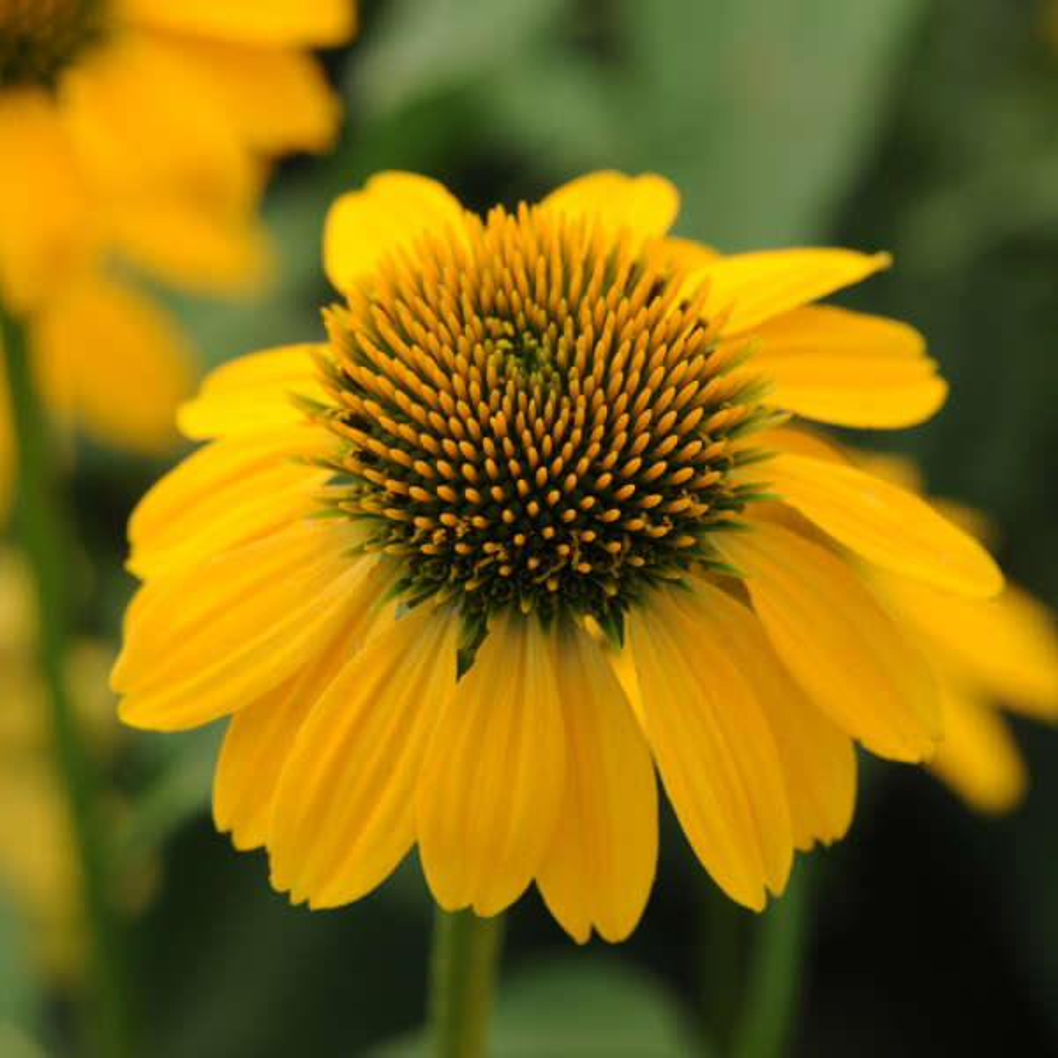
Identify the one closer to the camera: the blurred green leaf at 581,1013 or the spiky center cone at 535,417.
spiky center cone

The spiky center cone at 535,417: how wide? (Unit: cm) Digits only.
3.7

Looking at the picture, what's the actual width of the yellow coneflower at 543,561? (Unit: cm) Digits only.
7.1

